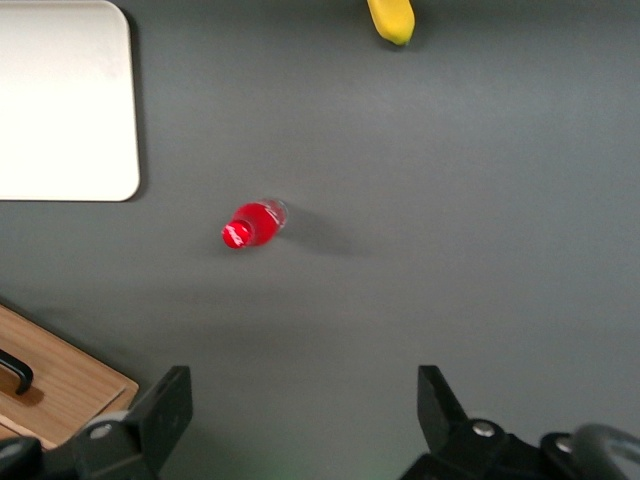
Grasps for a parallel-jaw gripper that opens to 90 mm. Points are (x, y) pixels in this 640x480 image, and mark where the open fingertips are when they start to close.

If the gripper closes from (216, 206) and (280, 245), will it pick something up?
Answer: Yes

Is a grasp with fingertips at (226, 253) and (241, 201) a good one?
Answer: Yes

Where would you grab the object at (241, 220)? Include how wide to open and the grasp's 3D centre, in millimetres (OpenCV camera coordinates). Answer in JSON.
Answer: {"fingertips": [[217, 212], [275, 244]], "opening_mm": 70, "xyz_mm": [-82, -13, 406]}

